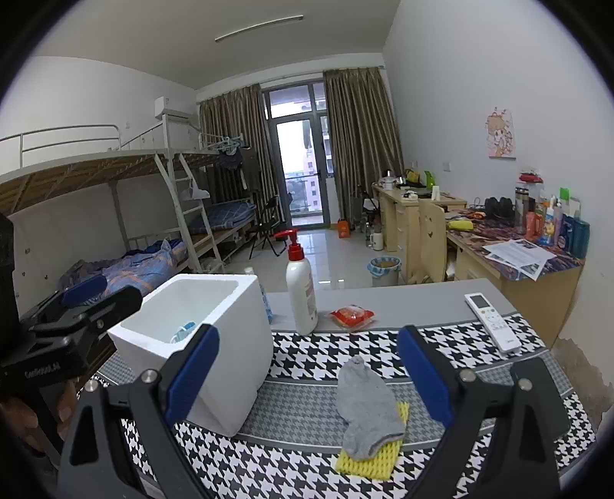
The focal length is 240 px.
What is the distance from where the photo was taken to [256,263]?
2948 millimetres

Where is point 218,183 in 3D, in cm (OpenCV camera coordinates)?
(-159.7, -139.3, 384.5)

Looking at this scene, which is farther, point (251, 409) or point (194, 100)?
point (194, 100)

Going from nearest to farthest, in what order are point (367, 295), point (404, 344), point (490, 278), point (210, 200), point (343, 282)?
point (404, 344) → point (367, 295) → point (490, 278) → point (343, 282) → point (210, 200)

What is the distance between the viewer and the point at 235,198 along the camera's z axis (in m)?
3.89

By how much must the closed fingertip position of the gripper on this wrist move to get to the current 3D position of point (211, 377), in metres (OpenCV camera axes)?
(-0.103, 0.087, 0.084)

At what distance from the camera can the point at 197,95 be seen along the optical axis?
3258 mm

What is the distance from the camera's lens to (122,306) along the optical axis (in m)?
0.11

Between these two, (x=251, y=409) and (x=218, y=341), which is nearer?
(x=218, y=341)

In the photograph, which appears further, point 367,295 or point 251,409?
point 367,295

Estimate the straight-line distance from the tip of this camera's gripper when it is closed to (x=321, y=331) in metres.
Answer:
0.33

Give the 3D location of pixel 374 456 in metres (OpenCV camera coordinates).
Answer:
(0.074, 0.216, 0.185)

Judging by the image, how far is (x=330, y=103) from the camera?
3.11 meters

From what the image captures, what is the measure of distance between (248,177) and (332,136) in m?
1.48

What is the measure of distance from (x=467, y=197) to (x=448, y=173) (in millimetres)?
412

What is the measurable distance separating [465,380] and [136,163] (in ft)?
8.00

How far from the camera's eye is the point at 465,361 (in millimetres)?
295

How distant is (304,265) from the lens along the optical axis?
15.88 inches

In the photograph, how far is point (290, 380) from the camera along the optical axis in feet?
1.10

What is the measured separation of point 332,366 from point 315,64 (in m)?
4.29

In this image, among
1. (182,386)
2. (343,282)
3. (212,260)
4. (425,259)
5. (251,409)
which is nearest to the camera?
(182,386)

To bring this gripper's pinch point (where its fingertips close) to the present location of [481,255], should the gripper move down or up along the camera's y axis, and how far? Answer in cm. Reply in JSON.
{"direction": "up", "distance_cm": 5.8}

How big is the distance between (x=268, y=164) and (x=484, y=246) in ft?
11.68

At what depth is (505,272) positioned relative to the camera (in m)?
0.51

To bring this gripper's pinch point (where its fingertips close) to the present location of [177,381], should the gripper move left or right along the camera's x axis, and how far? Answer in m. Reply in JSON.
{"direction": "left", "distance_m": 0.049}

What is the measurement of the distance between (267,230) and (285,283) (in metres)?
1.13

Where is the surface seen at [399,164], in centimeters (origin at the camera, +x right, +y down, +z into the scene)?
(145.6, -153.1, 331.1)
